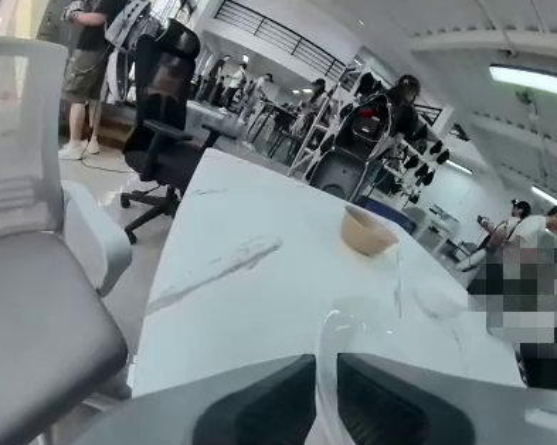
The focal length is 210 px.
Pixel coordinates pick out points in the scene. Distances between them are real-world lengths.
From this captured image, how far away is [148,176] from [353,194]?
114.2 cm

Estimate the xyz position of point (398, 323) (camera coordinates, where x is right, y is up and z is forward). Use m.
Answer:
(0.142, -0.121, 0.211)

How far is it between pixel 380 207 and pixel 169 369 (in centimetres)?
190.4

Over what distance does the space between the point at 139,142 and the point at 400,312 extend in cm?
128.5

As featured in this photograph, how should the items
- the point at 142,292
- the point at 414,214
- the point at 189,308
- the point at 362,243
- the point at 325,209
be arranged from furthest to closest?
the point at 414,214 > the point at 142,292 > the point at 325,209 > the point at 362,243 > the point at 189,308

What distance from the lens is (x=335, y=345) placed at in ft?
0.506

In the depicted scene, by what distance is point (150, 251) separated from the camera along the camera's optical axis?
3.825 ft

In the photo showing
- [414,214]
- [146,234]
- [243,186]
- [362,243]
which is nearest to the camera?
[362,243]

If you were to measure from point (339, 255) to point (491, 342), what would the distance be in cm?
36.0

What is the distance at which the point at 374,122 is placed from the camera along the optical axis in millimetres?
1192

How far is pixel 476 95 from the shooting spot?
90.96 inches

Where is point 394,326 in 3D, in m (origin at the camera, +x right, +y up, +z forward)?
(0.132, -0.120, 0.204)

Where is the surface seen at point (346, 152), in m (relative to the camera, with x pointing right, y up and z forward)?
(0.406, 0.444, 1.264)

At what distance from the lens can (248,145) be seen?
128.17 inches

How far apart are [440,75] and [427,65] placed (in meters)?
0.306

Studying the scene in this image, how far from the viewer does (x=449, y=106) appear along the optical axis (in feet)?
9.655

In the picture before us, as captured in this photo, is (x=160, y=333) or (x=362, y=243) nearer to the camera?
(x=160, y=333)

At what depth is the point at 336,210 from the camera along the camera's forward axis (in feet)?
1.667

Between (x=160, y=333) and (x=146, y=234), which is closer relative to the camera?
(x=160, y=333)

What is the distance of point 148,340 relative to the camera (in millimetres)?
110

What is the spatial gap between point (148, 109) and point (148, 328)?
127.4 cm

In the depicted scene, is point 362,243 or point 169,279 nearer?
point 169,279

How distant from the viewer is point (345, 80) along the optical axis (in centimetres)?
249.1
